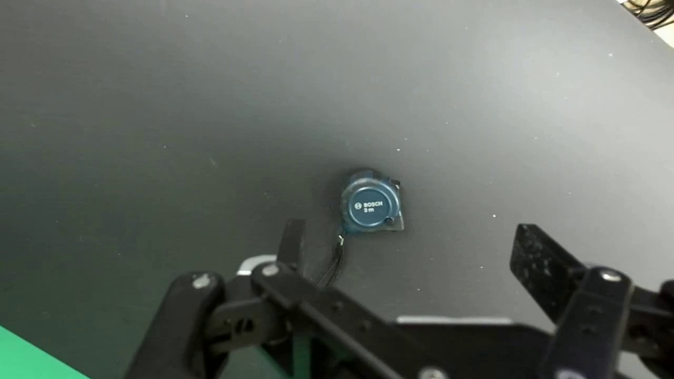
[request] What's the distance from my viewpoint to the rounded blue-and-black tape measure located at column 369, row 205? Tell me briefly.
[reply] 37.4 cm from the camera.
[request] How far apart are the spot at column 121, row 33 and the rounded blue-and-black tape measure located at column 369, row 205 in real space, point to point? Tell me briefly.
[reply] That's roughly 30.1 cm.
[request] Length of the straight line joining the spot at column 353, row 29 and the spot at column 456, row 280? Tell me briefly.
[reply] About 28.4 cm.
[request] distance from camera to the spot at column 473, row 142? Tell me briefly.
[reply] The depth is 38.3 cm.
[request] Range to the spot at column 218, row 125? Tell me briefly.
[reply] Its depth is about 40.0 cm.
